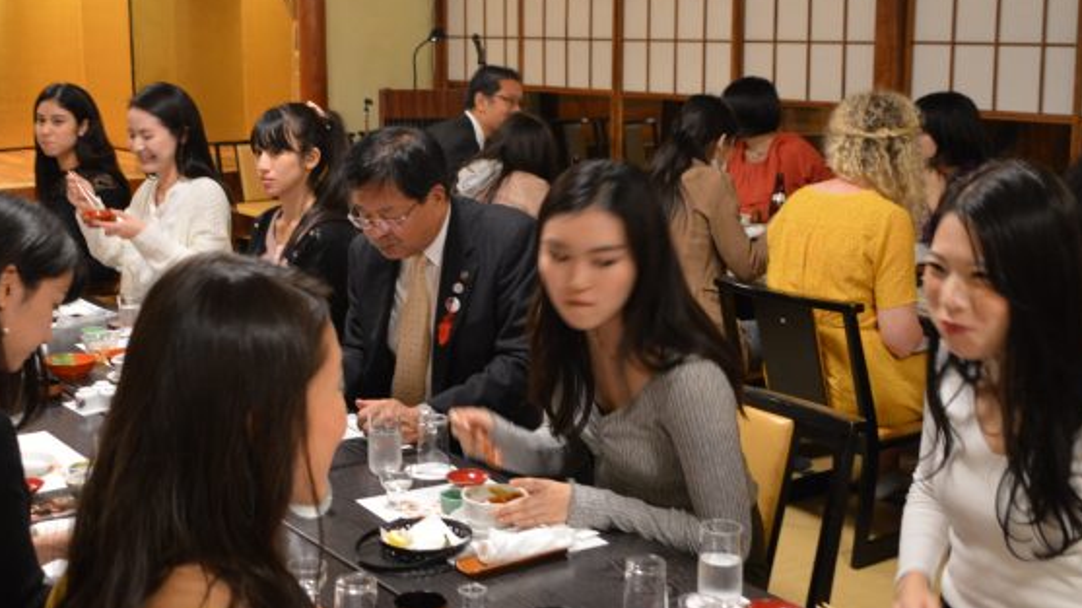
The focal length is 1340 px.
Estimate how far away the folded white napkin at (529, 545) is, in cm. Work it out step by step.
Opposite edges: (469, 548), (606, 540)
Real size ~ 22.0 cm
Apparent size = sqrt((606 - 469)**2 + (548 - 540)**2) = 137 px
Depth = focal length * real size / apparent size = 1340 * 22.0 / 137 = 215.2 cm
